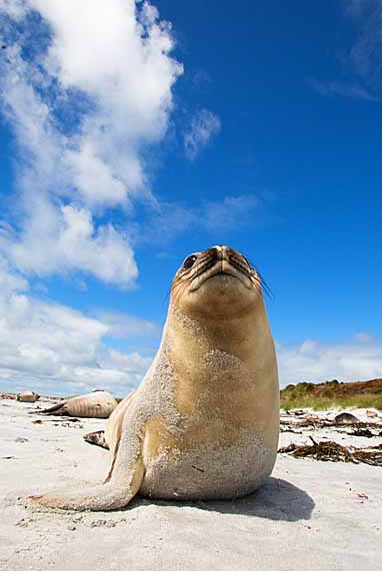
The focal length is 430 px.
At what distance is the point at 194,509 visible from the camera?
10.5 feet

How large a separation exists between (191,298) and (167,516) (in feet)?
4.89

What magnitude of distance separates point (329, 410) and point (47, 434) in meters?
15.5

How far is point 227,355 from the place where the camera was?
3.33m

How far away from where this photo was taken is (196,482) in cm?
332

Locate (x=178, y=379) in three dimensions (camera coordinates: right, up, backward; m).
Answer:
(-0.10, -0.74, -3.44)

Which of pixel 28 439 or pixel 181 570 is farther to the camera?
pixel 28 439

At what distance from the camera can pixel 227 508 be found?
3309mm

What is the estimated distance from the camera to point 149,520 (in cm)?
289

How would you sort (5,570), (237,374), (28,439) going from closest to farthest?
(5,570), (237,374), (28,439)

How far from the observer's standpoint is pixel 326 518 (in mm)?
3239

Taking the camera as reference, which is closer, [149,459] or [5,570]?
[5,570]

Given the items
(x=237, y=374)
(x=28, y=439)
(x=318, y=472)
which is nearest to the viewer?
(x=237, y=374)

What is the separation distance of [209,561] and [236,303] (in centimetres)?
159

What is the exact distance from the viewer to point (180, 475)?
3.31m

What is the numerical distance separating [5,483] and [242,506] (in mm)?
1936

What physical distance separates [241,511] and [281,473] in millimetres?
1797

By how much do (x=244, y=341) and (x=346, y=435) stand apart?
25.2 feet

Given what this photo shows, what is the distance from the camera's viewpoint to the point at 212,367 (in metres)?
3.33

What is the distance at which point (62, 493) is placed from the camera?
10.3 ft

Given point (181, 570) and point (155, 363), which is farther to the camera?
point (155, 363)

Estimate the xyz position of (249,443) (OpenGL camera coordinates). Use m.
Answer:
(0.45, -1.23, -3.39)

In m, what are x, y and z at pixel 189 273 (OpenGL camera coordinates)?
(-0.01, 0.09, -3.39)
